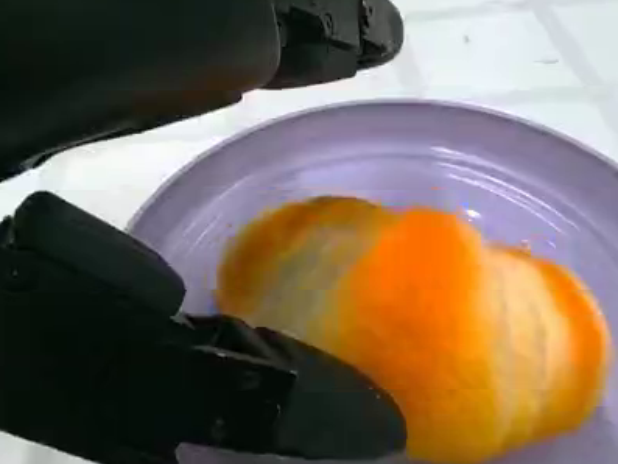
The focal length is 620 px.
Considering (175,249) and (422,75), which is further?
(422,75)

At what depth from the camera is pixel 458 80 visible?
0.315 metres

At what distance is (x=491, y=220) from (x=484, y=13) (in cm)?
17.6

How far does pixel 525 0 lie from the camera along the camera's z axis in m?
0.365

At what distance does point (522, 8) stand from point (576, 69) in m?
0.068

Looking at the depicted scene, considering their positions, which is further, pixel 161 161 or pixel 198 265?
pixel 161 161

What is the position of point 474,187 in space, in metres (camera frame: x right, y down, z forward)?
(0.065, -0.018, 0.245)

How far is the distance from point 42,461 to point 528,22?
1.061ft

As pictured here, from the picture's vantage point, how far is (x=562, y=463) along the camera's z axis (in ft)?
0.565

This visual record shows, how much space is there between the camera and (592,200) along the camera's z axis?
22.5cm

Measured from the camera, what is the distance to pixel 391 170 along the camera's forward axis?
255 mm

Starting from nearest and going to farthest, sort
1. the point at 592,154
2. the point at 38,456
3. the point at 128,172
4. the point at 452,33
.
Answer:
the point at 38,456, the point at 592,154, the point at 128,172, the point at 452,33

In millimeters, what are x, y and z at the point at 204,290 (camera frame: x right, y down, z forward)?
(-38, 21, 223)

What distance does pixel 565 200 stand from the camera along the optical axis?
0.230 metres

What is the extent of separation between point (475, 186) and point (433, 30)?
142 millimetres

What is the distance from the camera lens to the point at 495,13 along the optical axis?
1.174ft

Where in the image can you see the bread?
[422, 335]

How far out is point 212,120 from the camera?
1.003ft
